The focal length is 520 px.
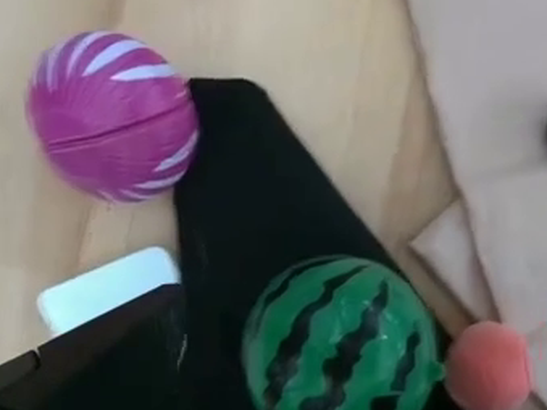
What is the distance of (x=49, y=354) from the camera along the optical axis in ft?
0.25

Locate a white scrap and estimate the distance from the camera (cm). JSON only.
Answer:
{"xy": [107, 291], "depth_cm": 20.3}

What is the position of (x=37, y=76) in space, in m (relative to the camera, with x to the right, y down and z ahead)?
(-0.071, -0.039, 0.167)

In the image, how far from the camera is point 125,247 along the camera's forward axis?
0.673 ft

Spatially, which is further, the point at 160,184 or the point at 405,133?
the point at 405,133

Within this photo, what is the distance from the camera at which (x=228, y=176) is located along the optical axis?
0.20 m

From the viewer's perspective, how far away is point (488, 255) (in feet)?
0.64

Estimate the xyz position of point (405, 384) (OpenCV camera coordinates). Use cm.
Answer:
(3.8, 5.2, 14.8)

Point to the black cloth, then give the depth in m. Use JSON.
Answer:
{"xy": [252, 178], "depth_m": 0.200}

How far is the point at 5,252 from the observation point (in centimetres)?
20.6

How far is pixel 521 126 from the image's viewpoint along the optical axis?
0.653ft

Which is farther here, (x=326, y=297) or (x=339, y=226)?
(x=339, y=226)

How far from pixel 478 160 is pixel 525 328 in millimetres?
69

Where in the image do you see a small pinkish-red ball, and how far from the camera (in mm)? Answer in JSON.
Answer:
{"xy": [489, 370], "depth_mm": 174}

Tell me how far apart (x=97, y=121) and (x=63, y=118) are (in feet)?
0.04

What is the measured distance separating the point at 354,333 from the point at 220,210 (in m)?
0.08

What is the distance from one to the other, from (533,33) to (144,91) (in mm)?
151

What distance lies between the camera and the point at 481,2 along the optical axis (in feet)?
0.66

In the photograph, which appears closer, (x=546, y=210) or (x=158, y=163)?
(x=158, y=163)

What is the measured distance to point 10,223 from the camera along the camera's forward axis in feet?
0.68
